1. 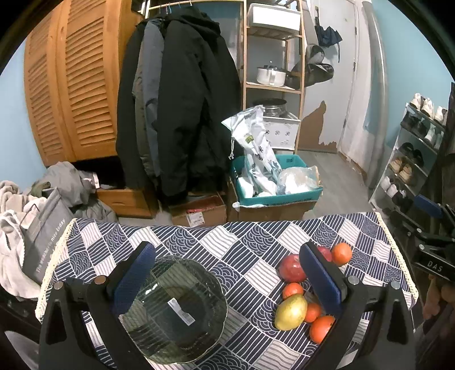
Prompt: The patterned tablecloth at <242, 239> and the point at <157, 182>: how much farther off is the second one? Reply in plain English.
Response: Roughly 0.265 m farther from the camera.

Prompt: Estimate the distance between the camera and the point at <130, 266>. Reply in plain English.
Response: 0.079 m, roughly.

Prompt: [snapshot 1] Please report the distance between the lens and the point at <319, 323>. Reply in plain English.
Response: It's 0.234 m away.

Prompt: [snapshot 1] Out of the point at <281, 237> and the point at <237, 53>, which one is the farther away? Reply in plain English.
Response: The point at <237, 53> is the more distant one.

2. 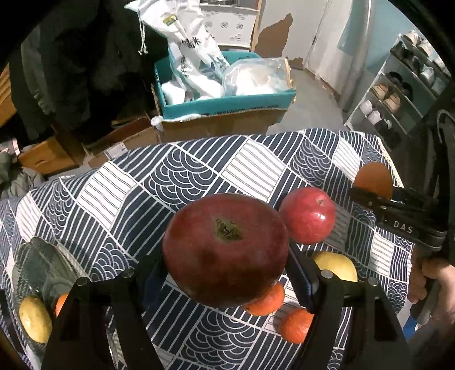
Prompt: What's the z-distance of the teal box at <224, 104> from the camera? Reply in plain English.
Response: I'd say 0.350 m.

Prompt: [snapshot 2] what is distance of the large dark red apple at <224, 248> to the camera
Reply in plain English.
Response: The depth is 0.070 m.

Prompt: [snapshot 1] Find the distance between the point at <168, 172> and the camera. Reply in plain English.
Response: 0.600 m from the camera.

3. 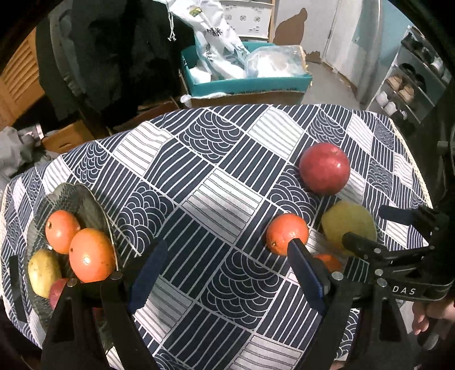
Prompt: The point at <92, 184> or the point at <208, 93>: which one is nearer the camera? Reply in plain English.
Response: Looks like the point at <92, 184>.

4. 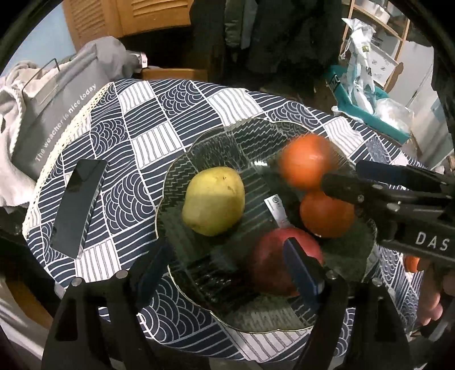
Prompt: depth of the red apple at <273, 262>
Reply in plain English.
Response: Approximately 0.135 m.

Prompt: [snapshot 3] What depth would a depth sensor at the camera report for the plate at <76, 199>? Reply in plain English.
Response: 0.195 m from the camera.

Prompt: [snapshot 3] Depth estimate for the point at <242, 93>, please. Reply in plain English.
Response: About 0.387 m from the camera.

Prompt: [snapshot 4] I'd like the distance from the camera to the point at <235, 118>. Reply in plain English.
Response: I'd say 0.258 m.

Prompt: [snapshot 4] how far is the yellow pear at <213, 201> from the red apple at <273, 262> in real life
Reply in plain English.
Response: Approximately 0.075 m.

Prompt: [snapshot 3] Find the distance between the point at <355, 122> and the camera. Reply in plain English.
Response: I'd say 0.275 m.

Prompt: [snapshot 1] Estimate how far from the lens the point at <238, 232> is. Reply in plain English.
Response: It's about 0.449 m away.

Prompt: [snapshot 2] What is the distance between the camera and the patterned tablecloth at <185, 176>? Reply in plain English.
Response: Looks like 0.217 m.

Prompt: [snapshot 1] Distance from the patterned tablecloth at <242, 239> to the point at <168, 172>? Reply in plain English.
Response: It comes to 0.355 m.

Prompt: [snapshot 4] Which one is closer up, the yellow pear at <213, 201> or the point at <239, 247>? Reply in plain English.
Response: The yellow pear at <213, 201> is closer.

